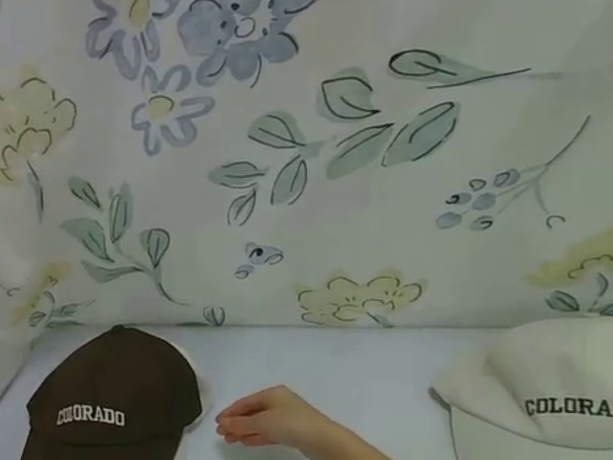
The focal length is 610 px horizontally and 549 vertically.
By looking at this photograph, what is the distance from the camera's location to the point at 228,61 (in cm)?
55.4

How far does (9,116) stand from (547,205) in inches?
19.85

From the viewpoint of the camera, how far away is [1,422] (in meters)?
0.632

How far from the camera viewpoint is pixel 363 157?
0.611 m

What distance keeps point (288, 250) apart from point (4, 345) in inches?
14.23

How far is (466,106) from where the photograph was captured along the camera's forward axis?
597 millimetres

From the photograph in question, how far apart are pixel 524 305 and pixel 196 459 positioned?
39.5cm

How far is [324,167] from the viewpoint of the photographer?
2.005 ft

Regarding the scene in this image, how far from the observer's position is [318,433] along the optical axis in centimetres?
48.3

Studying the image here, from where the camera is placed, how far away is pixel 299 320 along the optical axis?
2.495ft

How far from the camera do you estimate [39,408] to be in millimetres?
594

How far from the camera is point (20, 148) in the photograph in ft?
1.790

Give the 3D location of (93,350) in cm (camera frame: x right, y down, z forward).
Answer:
(-22.0, 13.9, 60.9)

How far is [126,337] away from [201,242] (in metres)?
0.147

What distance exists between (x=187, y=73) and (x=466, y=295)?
15.72 inches

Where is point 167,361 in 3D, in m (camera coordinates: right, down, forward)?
(-0.137, 0.147, 0.603)

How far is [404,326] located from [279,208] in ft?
0.787

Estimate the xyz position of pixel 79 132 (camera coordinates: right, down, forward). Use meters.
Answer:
(-0.223, -0.111, 0.597)
